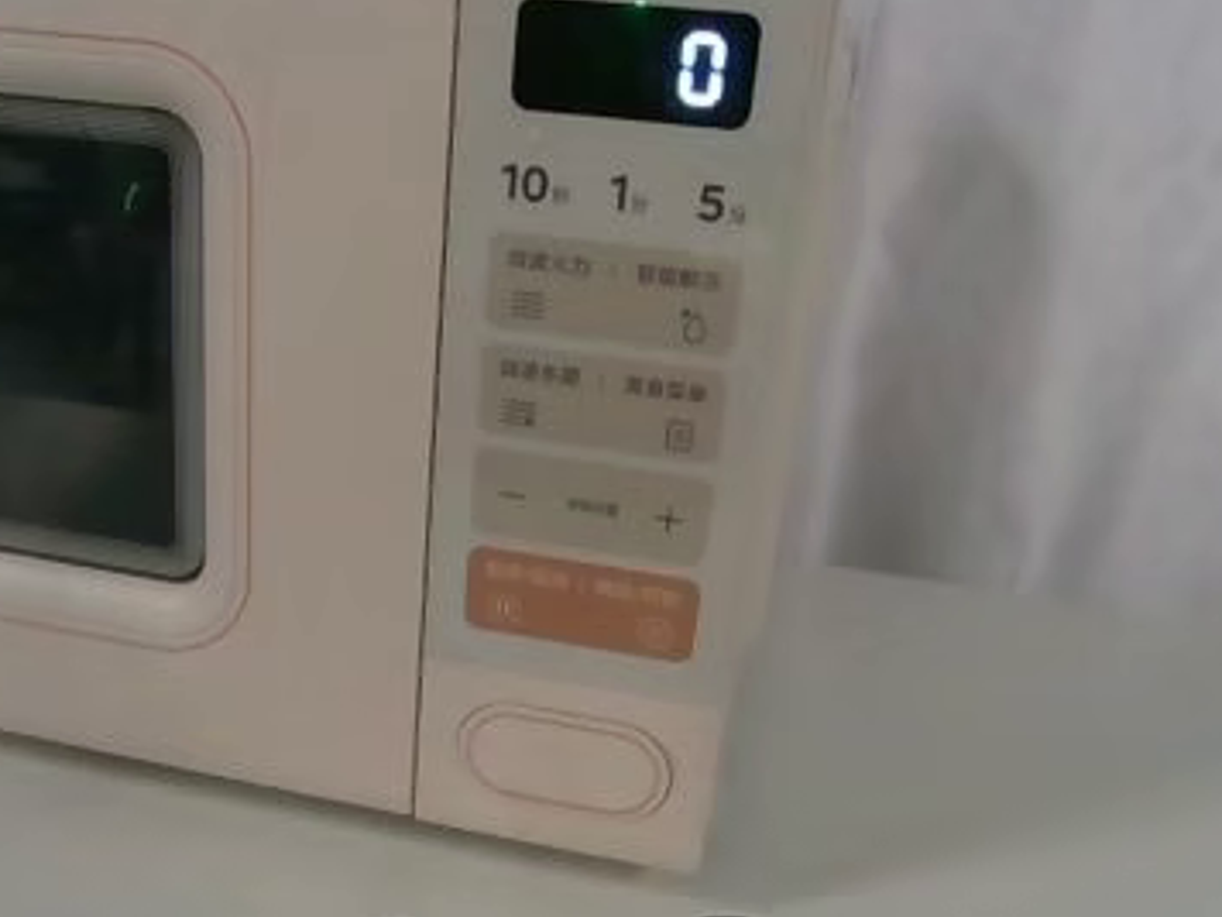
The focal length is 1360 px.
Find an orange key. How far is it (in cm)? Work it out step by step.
Location: (581, 606)
Edge pixels: (468, 586), (695, 622)
Apparent size = √((695 − 468)² + (622 − 586)²) = 230 px
Actual size ≈ 5.8 cm
Distance = focal length × actual size ÷ apparent size = 1360 × 5.8 ÷ 230 = 34.3 cm
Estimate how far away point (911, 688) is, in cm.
49.7
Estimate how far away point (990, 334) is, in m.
0.630
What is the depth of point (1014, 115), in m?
0.595
